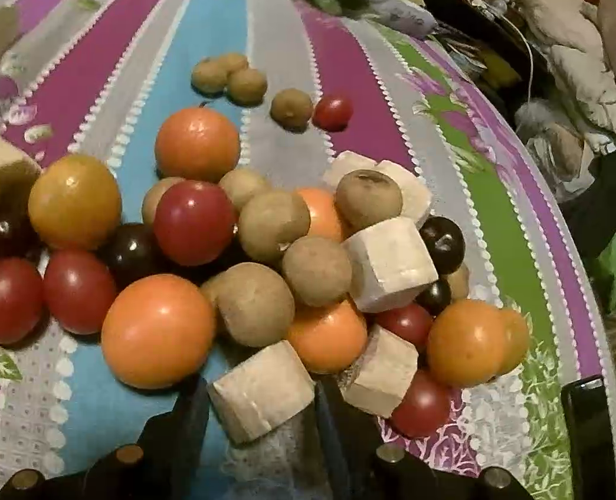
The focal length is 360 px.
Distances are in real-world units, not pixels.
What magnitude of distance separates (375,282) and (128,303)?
77 millimetres

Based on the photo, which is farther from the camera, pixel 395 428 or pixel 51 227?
pixel 395 428

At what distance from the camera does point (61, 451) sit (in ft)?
0.28

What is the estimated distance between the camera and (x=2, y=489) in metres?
0.04

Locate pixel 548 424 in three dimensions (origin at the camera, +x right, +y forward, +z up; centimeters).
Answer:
(15.9, 17.5, -10.4)

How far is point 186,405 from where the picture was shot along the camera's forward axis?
0.09 m

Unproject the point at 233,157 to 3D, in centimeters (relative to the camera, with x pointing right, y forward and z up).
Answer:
(-3.1, 15.1, 4.0)

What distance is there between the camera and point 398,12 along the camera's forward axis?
487 mm

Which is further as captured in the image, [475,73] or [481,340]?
[475,73]

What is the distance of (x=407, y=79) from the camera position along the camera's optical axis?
0.33 meters

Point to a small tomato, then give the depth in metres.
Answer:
(332, 111), 0.232 metres

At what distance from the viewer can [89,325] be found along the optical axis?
10.1cm

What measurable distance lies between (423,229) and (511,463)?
13.8 cm

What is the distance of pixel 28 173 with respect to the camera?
10.8cm

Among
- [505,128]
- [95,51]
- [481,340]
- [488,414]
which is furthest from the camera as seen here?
[505,128]

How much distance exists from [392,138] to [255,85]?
0.11 m

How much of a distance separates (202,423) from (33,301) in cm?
7.1

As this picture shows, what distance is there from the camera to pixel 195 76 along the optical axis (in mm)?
207
